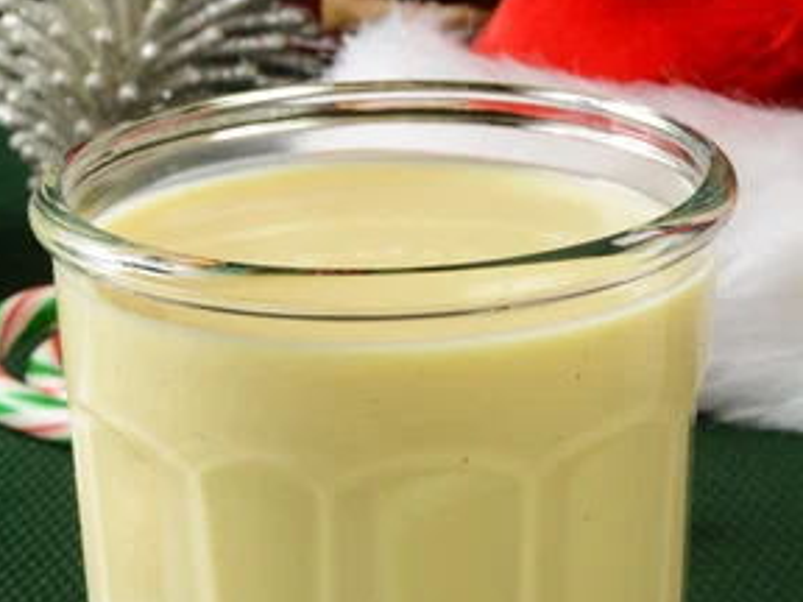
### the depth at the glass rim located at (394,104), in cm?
~41.5 centimetres.

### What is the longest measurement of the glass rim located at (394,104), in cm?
~8.3 centimetres.

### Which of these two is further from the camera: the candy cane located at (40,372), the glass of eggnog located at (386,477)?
The candy cane.

